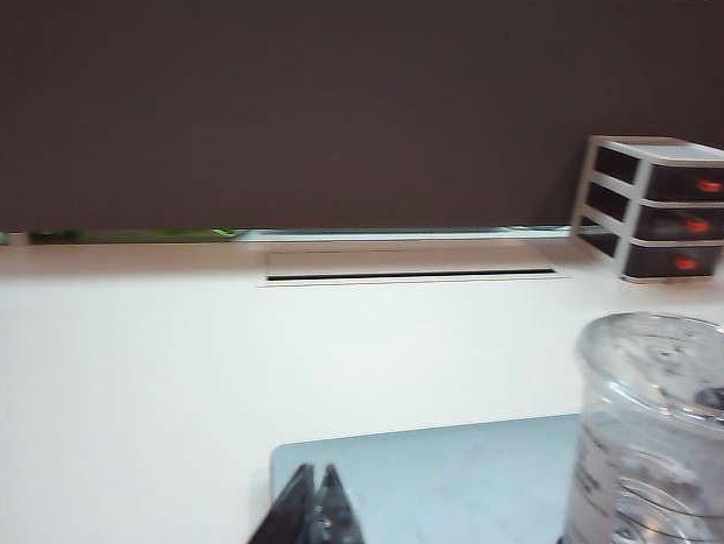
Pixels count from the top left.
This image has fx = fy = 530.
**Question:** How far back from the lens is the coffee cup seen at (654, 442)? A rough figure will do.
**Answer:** Approx. 20 centimetres

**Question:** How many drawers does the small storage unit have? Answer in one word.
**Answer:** Three

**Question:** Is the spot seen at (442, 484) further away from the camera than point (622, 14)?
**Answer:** No

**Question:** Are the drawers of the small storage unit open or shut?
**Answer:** They are shut

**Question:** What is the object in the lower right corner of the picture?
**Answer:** A clear plastic cup

